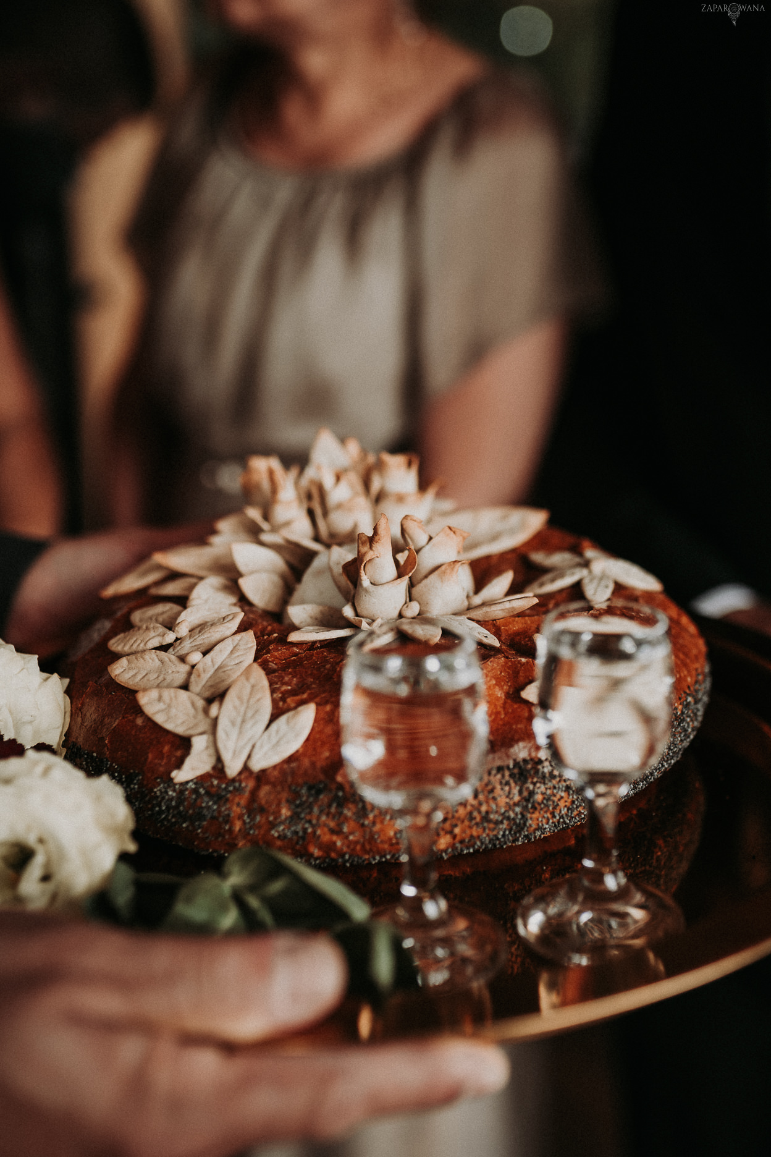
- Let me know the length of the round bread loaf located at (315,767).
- approximately 27.0 cm
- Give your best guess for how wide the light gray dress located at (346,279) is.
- approximately 36.3 cm
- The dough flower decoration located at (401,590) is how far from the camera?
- approximately 68.5 cm
